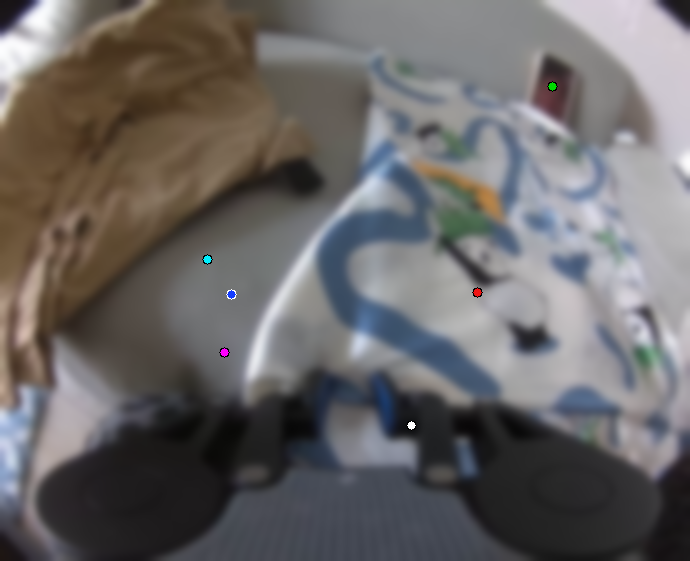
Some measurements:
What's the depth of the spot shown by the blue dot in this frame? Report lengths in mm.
About 165 millimeters

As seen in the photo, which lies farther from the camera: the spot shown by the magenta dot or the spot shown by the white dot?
The spot shown by the magenta dot

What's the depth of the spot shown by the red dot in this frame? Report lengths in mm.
About 199 millimeters

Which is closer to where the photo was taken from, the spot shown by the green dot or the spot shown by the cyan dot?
The spot shown by the cyan dot

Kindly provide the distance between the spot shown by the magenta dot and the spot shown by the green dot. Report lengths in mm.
About 655 millimeters

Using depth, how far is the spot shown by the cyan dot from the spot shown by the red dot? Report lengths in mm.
About 170 millimeters

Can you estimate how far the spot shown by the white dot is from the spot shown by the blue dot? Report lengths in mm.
About 117 millimeters

